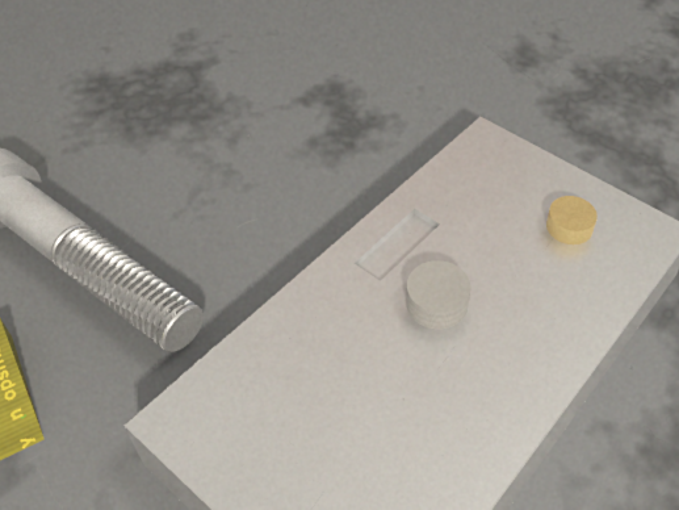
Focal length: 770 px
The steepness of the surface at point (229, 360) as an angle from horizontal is 0°.
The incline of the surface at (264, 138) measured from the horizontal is 0°.
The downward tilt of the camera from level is 51°.
